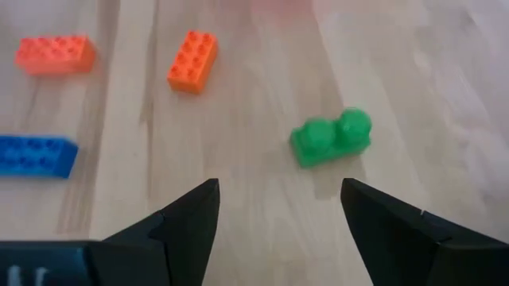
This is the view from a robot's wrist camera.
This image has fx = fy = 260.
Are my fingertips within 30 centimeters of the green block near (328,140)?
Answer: yes
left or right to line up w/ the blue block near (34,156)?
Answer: Confirmed: left.
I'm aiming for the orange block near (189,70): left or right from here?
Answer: Should be left.
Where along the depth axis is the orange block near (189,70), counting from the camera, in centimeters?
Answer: That's 24.3 centimeters.
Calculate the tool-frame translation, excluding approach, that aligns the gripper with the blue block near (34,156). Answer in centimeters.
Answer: Go 19.1 centimeters left and 2.6 centimeters down.
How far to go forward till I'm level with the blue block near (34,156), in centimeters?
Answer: 9.5 centimeters along the approach axis.
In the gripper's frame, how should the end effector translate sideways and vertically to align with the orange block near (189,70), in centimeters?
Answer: Shift 7.4 centimeters left and 3.7 centimeters up.
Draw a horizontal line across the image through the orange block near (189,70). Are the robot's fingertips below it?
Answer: Yes.
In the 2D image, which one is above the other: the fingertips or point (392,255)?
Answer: The fingertips appear above point (392,255) in the 2D image.
